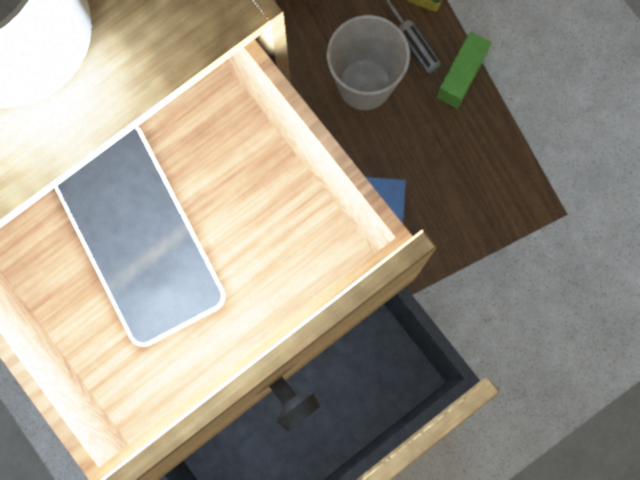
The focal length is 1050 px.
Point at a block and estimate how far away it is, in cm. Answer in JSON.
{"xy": [464, 69], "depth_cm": 119.5}
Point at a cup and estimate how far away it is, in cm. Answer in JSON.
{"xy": [367, 60], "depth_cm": 123.4}
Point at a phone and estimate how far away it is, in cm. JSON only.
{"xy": [140, 241], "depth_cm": 69.9}
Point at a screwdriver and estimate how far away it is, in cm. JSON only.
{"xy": [418, 43], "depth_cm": 122.0}
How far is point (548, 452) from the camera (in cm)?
202.9
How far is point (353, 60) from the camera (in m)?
1.227
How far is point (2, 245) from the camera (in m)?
0.707
